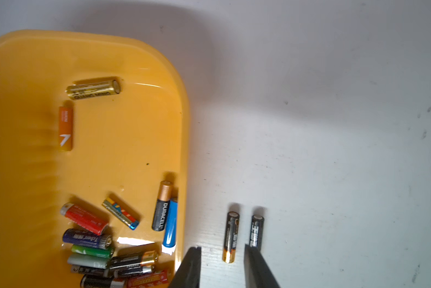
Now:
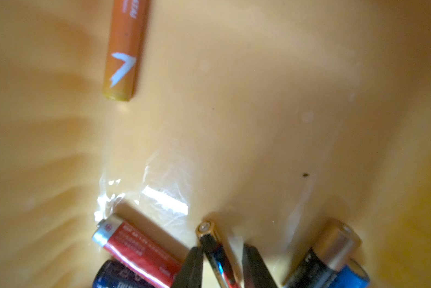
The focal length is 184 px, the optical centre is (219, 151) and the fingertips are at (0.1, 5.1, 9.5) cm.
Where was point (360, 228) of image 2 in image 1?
[178, 182]
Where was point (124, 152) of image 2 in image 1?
[71, 173]
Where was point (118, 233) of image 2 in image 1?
[71, 208]
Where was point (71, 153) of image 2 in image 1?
[47, 176]
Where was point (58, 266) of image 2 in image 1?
[44, 231]
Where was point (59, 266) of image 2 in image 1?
[45, 231]
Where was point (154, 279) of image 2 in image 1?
[90, 227]
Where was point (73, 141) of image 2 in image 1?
[47, 170]
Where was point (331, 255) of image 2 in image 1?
[161, 195]
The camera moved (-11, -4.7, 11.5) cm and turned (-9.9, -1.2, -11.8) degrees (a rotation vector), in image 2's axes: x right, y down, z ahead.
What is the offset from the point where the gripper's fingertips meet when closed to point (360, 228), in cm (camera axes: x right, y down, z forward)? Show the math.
Match in image 1: (178, 182)
Lens distortion: small
With the camera's turn undone = (178, 182) rotated by (9.9, 1.2, 11.8) degrees = (180, 142)
Parallax in x = 180 - 360 = -180 px
Pixels from centre = 180 - 219 = -39 px
Depth = (focal length · move right - pixels from centre · move ahead) / parallax = (184 · (-11) - (-39) · 11.5) / (-180) = (-2024 - (-448.5)) / (-180) = -1575.5 / (-180) = 8.8 cm
Right of the camera ≈ 6.8 cm
Down from the camera ≈ 3.4 cm
Offset = (right, down, depth) - fingertips = (6.8, 3.4, 8.8) - (0.1, 5.1, 9.5) = (6.7, -1.7, -0.7) cm
Would closing now pinch that exact spot? no
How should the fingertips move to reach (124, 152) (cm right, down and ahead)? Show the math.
Match in image 1: (71, 173)
Lens distortion: small
With the camera's turn undone = (71, 173) rotated by (9.9, 1.2, 11.8) degrees = (78, 111)
Parallax in x = 78 - 124 = -46 px
Pixels from centre = 78 - 219 = -141 px
Depth = (focal length · move right - pixels from centre · move ahead) / parallax = (184 · (-11) - (-141) · 11.5) / (-46) = (-2024 - (-1621.5)) / (-46) = -402.5 / (-46) = 8.8 cm
Right of the camera = (x - centre x) · depth / focal length = (124 - 219) · 8.8 / 184 = -4.5 cm
Down from the camera = (y - centre y) · depth / focal length = (152 - 151) · 8.8 / 184 = 0.0 cm
Offset = (right, down, depth) - fingertips = (-4.5, 0.0, 8.8) - (0.1, 5.1, 9.5) = (-4.6, -5.1, -0.7) cm
Would closing now pinch that exact spot? no
